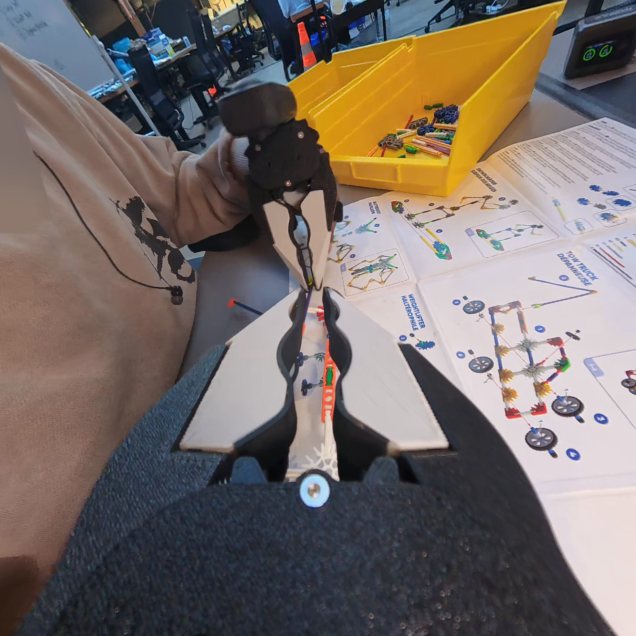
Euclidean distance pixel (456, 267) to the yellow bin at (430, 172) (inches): 5.1
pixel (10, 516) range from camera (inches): 6.6
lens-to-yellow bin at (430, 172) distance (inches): 12.5
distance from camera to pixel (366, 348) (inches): 3.7
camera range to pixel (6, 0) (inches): 73.3
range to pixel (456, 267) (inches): 10.8
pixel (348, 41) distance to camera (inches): 82.7
